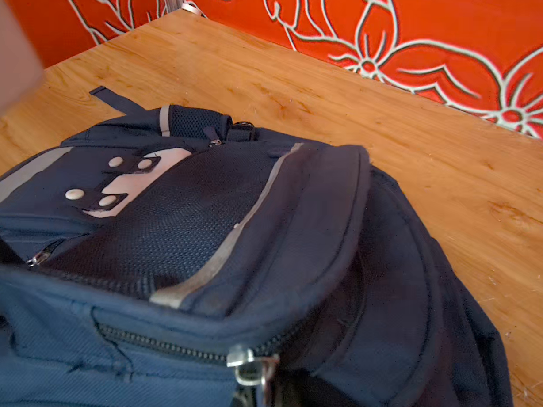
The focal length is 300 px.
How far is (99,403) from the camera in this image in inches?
4.20

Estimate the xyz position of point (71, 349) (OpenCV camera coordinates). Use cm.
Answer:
(-7.3, 5.0, 10.4)

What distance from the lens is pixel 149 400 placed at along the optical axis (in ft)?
0.33

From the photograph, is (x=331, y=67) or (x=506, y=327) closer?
(x=506, y=327)

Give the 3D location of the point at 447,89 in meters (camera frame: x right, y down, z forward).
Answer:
(0.283, -0.171, 0.491)

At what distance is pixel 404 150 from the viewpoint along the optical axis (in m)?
0.41

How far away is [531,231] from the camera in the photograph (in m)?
0.33

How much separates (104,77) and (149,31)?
0.18 m

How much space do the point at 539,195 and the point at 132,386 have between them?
0.45 metres

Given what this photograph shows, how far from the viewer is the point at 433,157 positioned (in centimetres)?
40.1

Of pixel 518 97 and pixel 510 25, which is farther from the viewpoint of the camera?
pixel 518 97

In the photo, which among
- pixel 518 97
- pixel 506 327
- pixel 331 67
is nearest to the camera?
pixel 506 327

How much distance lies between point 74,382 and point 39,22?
698mm

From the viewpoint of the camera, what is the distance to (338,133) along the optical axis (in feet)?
1.43

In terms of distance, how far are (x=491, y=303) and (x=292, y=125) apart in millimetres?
312

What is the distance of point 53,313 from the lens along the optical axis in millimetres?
96

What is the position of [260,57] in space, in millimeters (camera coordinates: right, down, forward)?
(-22, -261, 578)

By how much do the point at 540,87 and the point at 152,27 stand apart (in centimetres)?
71.7

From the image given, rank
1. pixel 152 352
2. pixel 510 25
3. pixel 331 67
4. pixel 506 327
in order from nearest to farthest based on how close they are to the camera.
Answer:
1. pixel 152 352
2. pixel 506 327
3. pixel 510 25
4. pixel 331 67

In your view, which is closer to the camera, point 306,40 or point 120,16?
point 306,40

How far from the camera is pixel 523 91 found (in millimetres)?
432

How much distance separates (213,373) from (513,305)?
1.008 feet

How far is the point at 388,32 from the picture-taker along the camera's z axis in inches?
19.73
